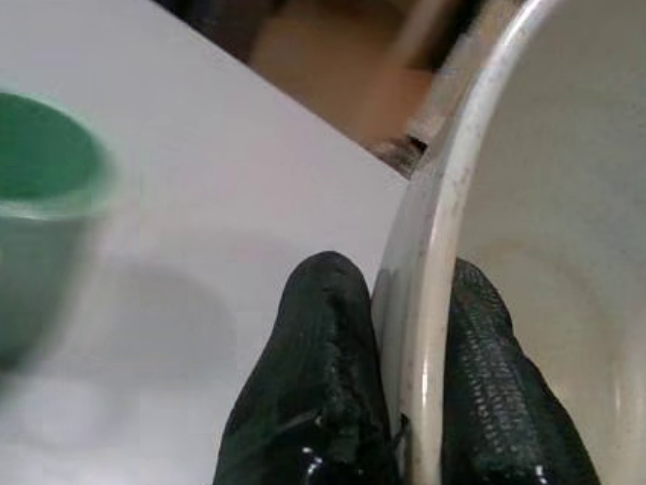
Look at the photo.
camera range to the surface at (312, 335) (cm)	6.7
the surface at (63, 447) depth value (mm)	246
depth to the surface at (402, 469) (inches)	2.4
